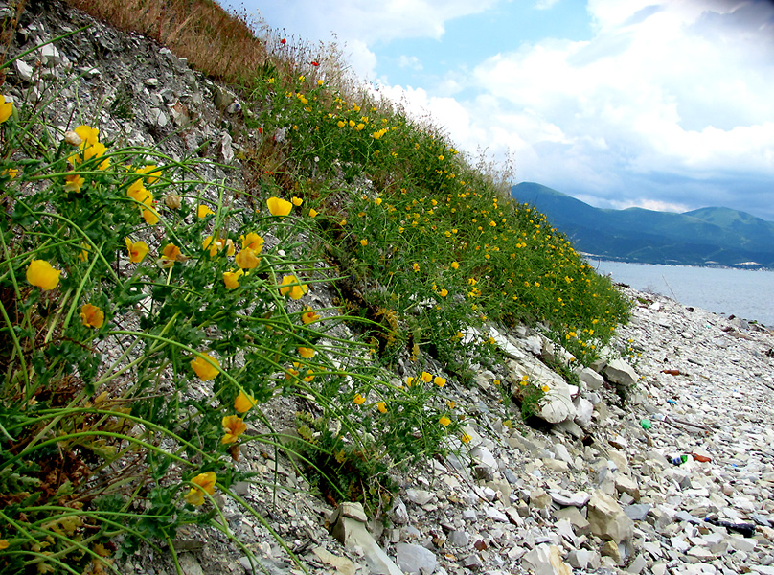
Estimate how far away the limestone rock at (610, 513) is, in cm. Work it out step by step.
Edges: (602, 492), (602, 539)
Actual span ~ 27.8 cm
Apparent span = 539 - 492 = 47 px
Focal length ~ 460 px
Depth = focal length * actual span / apparent span = 460 * 27.8 / 47 = 272.1 cm
